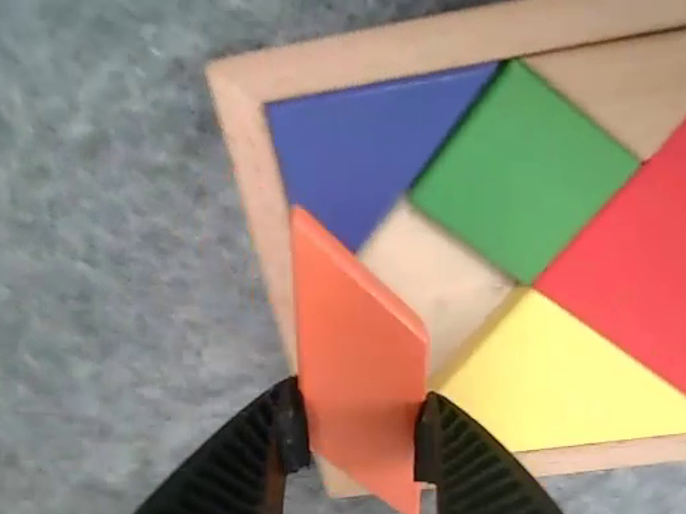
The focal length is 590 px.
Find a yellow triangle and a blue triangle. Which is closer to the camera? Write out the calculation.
Yellow triangle: at (538, 378), depth ≈ 16.1 cm
Blue triangle: at (351, 147), depth ≈ 13.4 cm
Compare the depths: 13.4 < 16.1
Closer: blue triangle
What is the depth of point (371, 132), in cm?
13.2
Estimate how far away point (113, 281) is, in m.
0.153
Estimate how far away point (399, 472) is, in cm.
13.9
